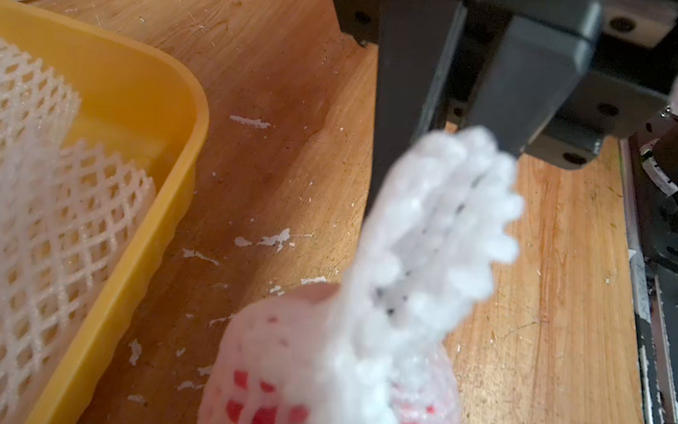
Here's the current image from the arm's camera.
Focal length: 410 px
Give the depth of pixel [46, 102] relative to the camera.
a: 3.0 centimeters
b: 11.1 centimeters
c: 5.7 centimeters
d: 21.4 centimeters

d

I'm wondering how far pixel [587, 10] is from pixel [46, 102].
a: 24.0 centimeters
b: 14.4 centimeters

a

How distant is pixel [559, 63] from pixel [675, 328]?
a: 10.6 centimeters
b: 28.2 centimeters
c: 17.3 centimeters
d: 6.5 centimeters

b

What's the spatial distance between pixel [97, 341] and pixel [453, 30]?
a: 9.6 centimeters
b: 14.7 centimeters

b

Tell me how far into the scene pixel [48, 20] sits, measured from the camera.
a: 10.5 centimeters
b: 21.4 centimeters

b

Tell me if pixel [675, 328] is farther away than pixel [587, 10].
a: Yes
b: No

a

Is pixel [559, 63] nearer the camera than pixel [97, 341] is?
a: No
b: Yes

b

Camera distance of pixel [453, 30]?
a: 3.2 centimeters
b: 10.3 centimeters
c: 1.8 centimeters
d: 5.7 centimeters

b

